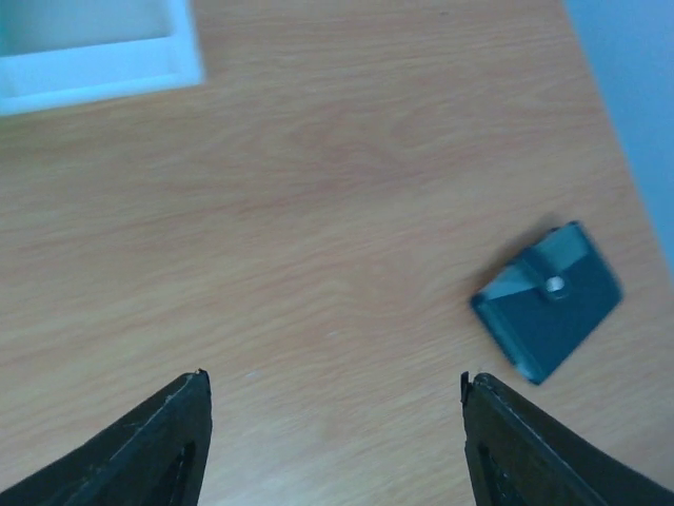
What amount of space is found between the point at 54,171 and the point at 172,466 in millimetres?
241

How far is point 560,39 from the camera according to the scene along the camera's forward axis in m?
0.373

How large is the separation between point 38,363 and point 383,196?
0.240 meters

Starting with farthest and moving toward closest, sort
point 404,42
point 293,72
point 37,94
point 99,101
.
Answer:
1. point 404,42
2. point 293,72
3. point 99,101
4. point 37,94

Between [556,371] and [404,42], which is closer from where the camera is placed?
[556,371]

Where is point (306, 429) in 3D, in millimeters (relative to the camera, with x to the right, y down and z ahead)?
(-17, 113, 260)

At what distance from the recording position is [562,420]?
0.988 feet

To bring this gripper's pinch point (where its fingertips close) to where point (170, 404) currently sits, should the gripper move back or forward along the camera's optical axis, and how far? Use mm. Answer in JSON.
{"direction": "back", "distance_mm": 18}

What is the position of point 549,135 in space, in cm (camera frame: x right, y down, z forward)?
(18.2, -9.7, 34.8)

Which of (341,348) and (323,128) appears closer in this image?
(341,348)

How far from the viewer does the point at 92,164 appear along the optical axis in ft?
0.858

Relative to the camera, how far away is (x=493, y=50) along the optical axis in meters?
0.353

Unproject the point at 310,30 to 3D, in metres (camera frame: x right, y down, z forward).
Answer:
(-0.018, -0.169, 0.316)

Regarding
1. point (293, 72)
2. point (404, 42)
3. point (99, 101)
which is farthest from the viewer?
point (404, 42)

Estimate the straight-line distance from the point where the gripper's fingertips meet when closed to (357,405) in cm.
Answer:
18.8

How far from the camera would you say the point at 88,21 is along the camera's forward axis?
0.273 meters

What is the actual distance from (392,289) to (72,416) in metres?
0.209

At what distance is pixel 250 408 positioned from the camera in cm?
25.5

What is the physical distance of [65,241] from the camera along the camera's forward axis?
250 mm

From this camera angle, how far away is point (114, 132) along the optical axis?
0.268 meters

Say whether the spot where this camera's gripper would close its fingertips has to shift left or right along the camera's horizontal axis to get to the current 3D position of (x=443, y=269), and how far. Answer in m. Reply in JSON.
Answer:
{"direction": "right", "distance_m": 0.079}

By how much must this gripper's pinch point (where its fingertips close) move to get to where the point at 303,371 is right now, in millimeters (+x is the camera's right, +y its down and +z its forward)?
(-20, 44, 171)

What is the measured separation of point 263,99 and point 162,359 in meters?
0.188

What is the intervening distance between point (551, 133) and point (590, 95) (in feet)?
0.207

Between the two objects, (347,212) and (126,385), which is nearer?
(126,385)

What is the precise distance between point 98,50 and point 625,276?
1.345 feet

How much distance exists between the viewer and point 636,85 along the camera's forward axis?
1.212ft
